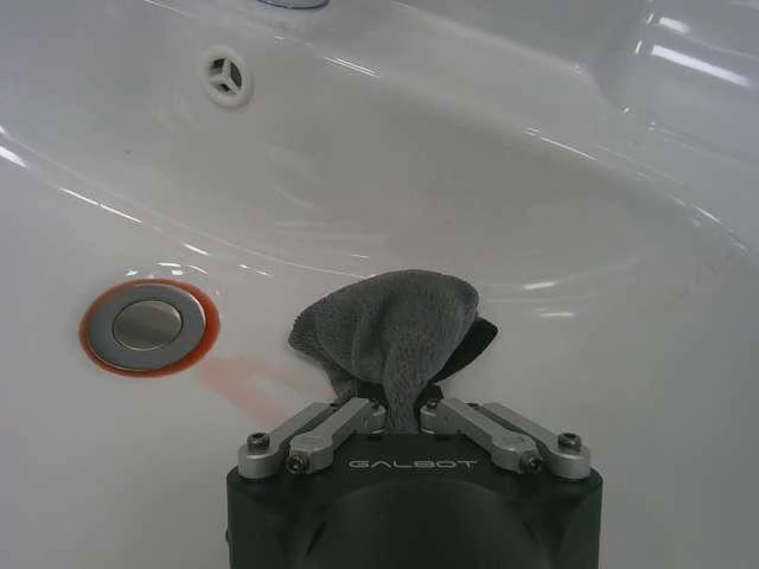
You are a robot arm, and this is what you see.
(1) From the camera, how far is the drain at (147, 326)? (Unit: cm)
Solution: 25.1
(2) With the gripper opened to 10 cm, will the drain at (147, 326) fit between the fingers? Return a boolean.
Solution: true
